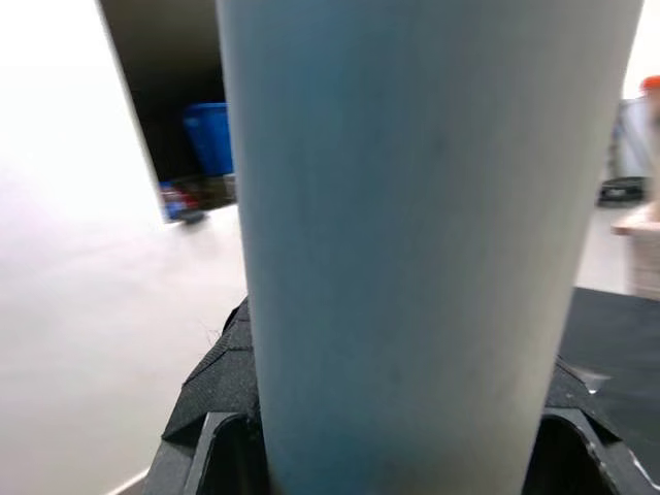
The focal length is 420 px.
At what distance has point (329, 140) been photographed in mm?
47

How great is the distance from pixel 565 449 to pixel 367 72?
2.41 inches

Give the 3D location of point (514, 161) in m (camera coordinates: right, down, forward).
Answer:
(0.020, -0.009, 0.046)

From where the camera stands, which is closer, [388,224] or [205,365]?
[388,224]

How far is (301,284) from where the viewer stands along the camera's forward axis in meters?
0.05

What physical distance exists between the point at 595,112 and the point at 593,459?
0.157ft

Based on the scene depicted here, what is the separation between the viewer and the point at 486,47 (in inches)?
1.69

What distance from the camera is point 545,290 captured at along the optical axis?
0.171 feet

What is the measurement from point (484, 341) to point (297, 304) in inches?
0.96

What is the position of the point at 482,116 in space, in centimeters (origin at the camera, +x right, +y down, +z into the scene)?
(1.6, -1.4, 4.4)

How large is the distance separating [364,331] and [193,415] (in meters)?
0.03

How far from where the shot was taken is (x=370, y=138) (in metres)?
0.04

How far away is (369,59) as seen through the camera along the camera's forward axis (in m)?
0.04

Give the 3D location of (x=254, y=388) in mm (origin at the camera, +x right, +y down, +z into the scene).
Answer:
(-12, 22, 64)

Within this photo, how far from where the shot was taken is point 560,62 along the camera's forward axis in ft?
0.15

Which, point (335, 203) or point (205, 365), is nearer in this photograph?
point (335, 203)

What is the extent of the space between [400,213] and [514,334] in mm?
22

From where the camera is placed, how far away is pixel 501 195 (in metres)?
0.05

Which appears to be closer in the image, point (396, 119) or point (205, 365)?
point (396, 119)

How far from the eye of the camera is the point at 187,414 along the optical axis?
0.06 m
